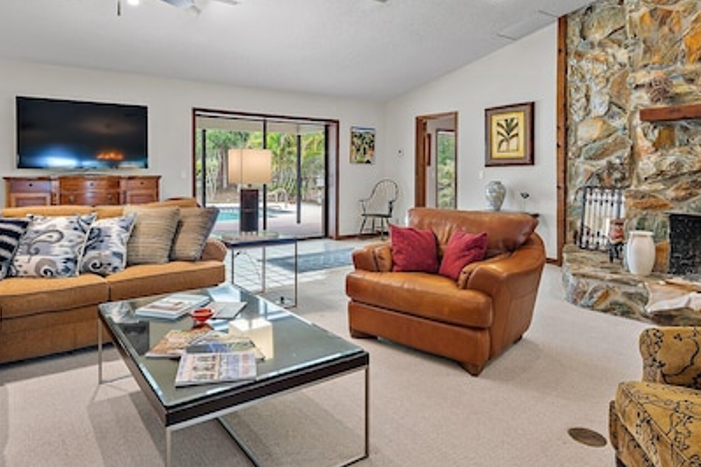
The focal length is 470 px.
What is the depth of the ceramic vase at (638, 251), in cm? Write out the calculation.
Endpoints: (640, 230), (640, 277)
Physical size: about 38.9 cm
Apparent size = 277 - 230 = 47 px
Distance = focal length * physical size / apparent size = 470 * 38.9 / 47 = 389.0 cm
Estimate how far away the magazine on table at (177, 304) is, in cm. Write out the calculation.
Endpoints: (136, 315), (209, 297)
Physical size: about 39.7 cm
Apparent size = sqrt((209 - 136)^2 + (315 - 297)^2) = 75 px
Distance = focal length * physical size / apparent size = 470 * 39.7 / 75 = 248.8 cm
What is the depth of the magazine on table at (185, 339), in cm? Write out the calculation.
Endpoints: (145, 354), (227, 336)
Physical size: about 35.5 cm
Apparent size = sqrt((227 - 145)^2 + (354 - 336)^2) = 84 px
Distance = focal length * physical size / apparent size = 470 * 35.5 / 84 = 198.6 cm
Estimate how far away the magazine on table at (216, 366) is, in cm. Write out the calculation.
Endpoints: (177, 370), (257, 367)
Physical size: about 29.9 cm
Apparent size = sqrt((257 - 177)^2 + (370 - 367)^2) = 80 px
Distance = focal length * physical size / apparent size = 470 * 29.9 / 80 = 175.7 cm
